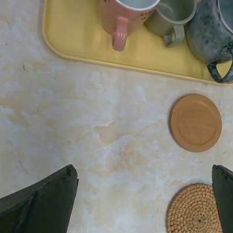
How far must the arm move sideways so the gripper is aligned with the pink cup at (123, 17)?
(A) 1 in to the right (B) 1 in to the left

(B)

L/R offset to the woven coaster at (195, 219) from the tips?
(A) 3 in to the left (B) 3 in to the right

(B)

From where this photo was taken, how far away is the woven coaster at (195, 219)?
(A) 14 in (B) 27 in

(A)

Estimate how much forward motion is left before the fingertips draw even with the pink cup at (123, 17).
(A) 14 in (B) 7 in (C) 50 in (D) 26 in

(B)

